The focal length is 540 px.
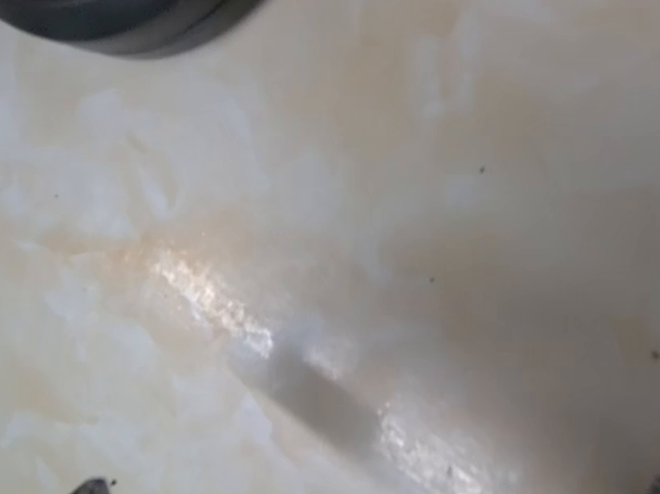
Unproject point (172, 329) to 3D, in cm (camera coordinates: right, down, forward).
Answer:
(-3.6, 1.8, 13.2)

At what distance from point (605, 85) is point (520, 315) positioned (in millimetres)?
42

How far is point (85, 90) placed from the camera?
130mm

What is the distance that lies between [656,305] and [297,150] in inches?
2.89

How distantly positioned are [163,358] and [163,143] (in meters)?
0.048

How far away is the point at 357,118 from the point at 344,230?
0.071 ft

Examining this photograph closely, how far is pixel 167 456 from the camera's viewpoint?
0.140m

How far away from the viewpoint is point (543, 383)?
10.2 cm

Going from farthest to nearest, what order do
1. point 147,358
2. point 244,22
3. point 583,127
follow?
point 147,358, point 244,22, point 583,127

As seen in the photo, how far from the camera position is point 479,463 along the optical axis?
0.109 meters

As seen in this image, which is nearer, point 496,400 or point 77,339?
point 496,400

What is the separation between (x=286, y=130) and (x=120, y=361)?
0.232 ft

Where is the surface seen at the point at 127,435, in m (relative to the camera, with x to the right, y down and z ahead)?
(-0.050, 0.044, 0.144)

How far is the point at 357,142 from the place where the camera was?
107 millimetres

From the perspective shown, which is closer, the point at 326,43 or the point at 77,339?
the point at 326,43

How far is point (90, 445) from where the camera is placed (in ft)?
0.490

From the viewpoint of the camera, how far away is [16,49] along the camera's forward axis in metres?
0.135

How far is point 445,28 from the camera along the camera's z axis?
0.096m

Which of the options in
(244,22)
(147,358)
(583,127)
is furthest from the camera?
(147,358)

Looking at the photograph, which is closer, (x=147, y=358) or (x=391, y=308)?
(x=391, y=308)

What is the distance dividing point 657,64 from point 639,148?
0.013 m

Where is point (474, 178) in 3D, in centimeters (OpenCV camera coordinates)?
(2.8, -1.2, 9.9)

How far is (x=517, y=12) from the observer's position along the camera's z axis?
0.091 m
